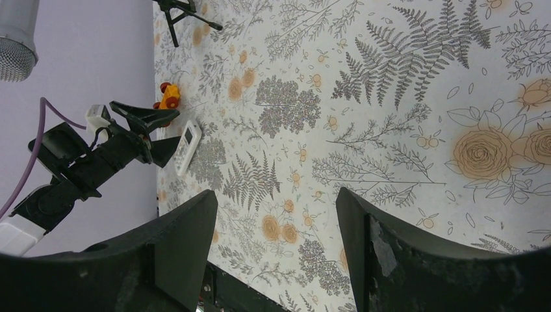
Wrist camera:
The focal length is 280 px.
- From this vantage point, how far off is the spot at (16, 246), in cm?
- approximately 41.2 cm
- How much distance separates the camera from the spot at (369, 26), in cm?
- approximately 29.7 cm
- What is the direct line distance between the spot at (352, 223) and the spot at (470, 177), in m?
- approximately 0.178 m
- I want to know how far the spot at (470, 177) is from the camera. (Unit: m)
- approximately 0.237 m
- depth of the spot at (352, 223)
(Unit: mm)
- approximately 118 mm
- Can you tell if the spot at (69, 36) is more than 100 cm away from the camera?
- no
